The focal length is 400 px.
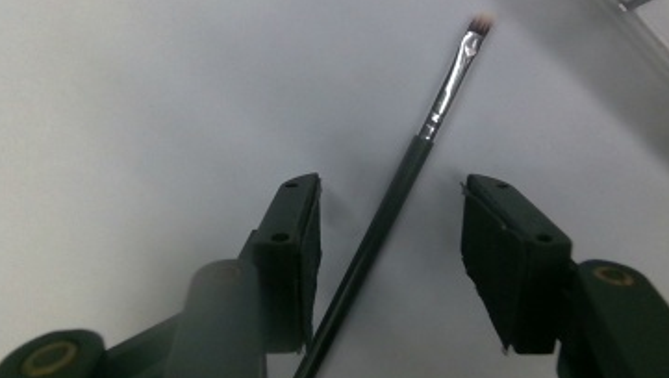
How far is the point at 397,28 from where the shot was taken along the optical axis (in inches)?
4.25

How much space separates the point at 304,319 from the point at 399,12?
0.270 ft

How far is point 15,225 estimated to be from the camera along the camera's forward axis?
0.434 feet

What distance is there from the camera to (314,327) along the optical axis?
4.92 inches

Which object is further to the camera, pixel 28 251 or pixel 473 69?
pixel 28 251

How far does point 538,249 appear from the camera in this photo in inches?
2.59

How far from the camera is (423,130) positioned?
4.37 inches

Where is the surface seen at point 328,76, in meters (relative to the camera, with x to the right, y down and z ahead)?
(-0.001, -0.031, 0.112)

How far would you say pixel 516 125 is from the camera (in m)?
0.11

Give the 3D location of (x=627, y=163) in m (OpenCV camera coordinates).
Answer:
(0.081, -0.007, 0.106)

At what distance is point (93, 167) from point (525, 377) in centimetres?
14.6

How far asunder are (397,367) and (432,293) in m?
0.03

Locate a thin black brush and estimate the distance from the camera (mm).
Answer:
(441, 99), 109 mm

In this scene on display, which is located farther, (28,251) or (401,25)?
(28,251)

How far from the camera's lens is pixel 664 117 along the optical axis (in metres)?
0.10

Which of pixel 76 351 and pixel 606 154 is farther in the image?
pixel 606 154

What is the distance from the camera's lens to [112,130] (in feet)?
0.40

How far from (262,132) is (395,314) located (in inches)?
2.65
